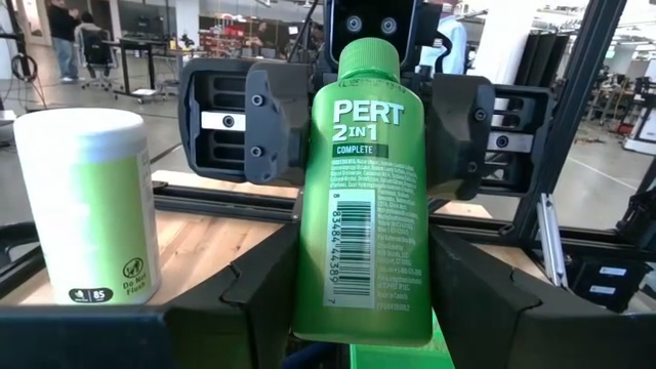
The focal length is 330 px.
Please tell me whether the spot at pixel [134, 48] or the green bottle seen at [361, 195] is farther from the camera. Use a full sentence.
Checking the spot at pixel [134, 48] against the green bottle seen at [361, 195], the farther from the camera turns out to be the spot at pixel [134, 48].
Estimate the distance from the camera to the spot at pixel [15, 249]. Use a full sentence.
The spot at pixel [15, 249] is at a depth of 0.44 m.
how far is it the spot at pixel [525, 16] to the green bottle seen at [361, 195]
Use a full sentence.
The Euclidean distance from the spot at pixel [525, 16] to the green bottle seen at [361, 195] measures 5.27 m.
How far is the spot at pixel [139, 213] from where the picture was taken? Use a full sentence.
Measured from the camera, the spot at pixel [139, 213] is 0.35 m away.
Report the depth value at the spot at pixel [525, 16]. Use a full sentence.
The depth of the spot at pixel [525, 16] is 4.19 m.
